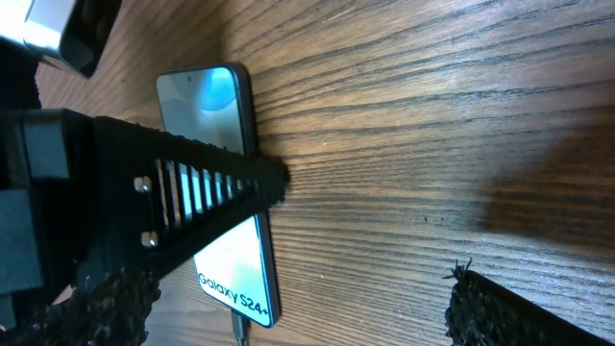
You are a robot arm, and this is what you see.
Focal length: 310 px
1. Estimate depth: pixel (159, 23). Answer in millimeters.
183
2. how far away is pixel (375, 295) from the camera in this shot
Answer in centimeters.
14.7
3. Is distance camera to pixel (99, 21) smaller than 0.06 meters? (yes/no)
No.
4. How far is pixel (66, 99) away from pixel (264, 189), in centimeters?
26.9
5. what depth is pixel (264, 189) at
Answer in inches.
5.8
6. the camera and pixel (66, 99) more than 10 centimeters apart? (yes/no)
Yes.
